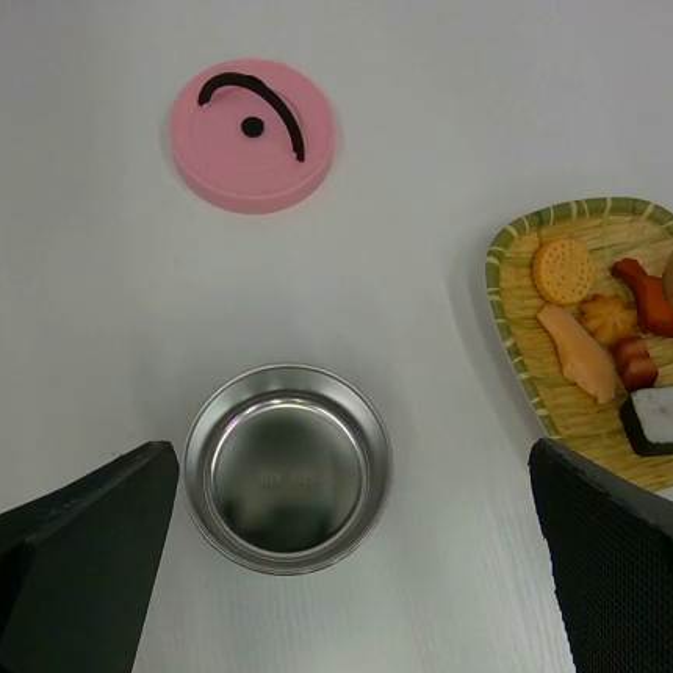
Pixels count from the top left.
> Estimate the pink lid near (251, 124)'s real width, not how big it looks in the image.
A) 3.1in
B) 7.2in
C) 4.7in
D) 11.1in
C) 4.7in
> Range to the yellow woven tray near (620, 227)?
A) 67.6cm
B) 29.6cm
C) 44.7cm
C) 44.7cm
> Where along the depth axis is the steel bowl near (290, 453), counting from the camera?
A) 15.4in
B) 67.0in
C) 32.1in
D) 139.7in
A) 15.4in
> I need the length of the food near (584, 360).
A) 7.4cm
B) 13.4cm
A) 7.4cm
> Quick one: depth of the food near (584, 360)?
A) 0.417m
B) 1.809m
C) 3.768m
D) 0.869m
A) 0.417m
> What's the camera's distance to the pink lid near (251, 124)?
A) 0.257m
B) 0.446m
B) 0.446m
